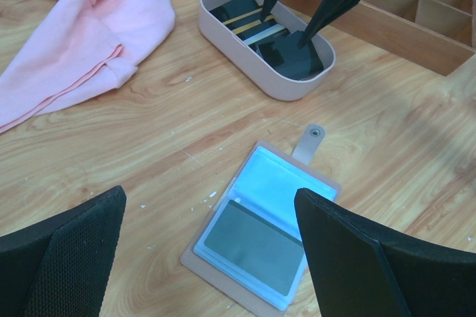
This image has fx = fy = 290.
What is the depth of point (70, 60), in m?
0.34
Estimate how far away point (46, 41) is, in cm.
32.7
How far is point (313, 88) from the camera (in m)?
0.37
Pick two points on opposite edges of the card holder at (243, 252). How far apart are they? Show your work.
Actual size ≈ 15.7 cm
Edge pixels: (226, 294), (307, 166)
Apparent size = sqrt((307 - 226)^2 + (294 - 166)^2) = 151 px
